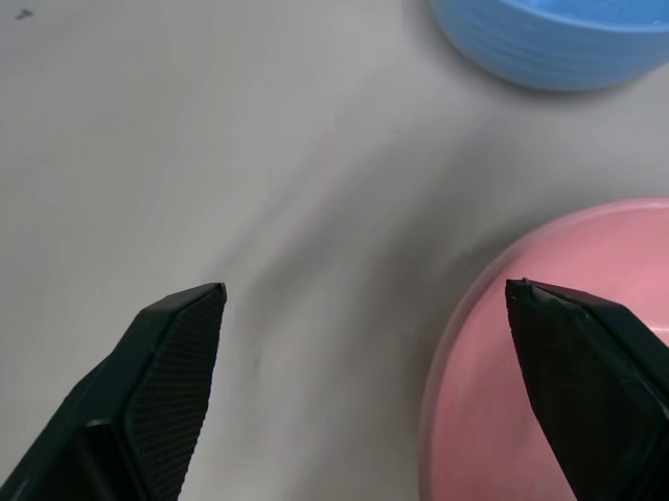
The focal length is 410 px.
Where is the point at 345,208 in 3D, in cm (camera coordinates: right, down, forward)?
(0.7, -1.7, 16.6)

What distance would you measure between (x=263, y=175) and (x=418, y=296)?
8.0cm

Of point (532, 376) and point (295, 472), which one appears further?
point (295, 472)

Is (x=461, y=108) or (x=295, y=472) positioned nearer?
(x=295, y=472)

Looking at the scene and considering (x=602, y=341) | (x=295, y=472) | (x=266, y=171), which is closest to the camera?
(x=602, y=341)

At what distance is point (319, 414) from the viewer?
137 mm

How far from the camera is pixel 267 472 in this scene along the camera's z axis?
130mm

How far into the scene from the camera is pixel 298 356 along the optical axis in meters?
0.14

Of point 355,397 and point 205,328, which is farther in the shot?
point 355,397

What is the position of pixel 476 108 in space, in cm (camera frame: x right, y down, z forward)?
(6.5, -6.3, 18.2)

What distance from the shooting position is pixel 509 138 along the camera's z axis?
0.18 m

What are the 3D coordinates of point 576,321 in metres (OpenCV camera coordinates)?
(0.044, 0.013, 0.072)

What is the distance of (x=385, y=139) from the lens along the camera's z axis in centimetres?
17.8

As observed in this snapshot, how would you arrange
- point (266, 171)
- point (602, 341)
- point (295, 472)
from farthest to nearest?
point (266, 171) → point (295, 472) → point (602, 341)

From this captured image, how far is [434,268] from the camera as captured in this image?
15.6 cm

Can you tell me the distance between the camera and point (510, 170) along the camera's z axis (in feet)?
0.56

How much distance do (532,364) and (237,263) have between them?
4.23 inches

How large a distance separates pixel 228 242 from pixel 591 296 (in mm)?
122

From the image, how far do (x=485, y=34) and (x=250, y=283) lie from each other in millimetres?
127

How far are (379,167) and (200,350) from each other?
115mm

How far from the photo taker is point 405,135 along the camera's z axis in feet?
0.58

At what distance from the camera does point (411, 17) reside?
20.4cm

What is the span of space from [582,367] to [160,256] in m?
0.14
